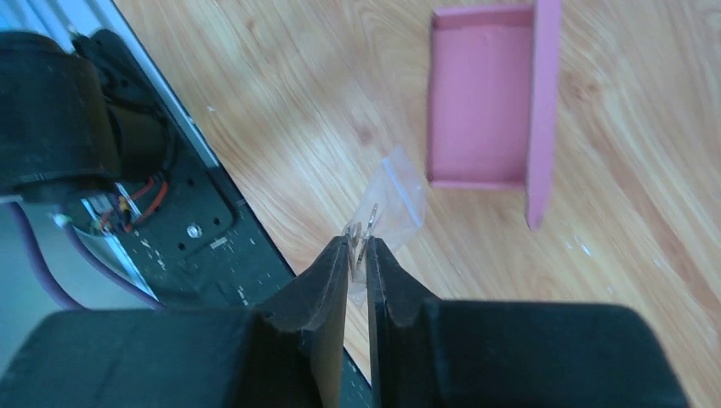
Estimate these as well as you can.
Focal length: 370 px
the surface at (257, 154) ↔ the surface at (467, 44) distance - 190 millimeters.
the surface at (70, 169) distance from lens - 187 millimeters.
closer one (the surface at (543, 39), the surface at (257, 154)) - The surface at (543, 39).
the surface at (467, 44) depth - 281 millimeters.
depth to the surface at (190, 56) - 306 millimeters.
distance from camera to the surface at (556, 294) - 292 millimeters.
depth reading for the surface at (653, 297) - 284 millimeters.
